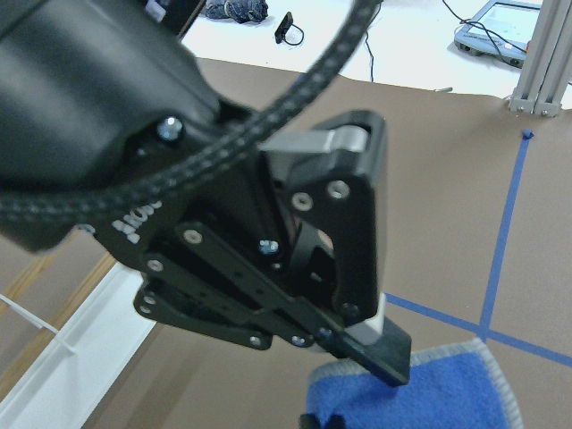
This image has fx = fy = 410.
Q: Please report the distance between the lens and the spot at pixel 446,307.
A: 45.3 cm
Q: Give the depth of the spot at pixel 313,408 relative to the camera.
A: 17.6 cm
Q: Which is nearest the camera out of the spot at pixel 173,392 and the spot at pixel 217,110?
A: the spot at pixel 217,110
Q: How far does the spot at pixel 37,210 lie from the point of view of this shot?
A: 9.5 cm
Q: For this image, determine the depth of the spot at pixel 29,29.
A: 8.6 cm
